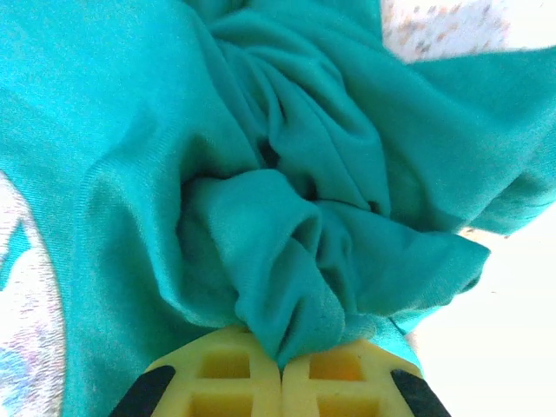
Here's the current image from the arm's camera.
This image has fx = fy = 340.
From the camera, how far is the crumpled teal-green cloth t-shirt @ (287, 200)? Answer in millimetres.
about 72 millimetres
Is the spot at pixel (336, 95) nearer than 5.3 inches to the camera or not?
yes
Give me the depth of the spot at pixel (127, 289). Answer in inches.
about 3.1 inches
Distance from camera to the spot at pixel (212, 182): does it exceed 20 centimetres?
no
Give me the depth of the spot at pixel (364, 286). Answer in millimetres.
about 88 millimetres
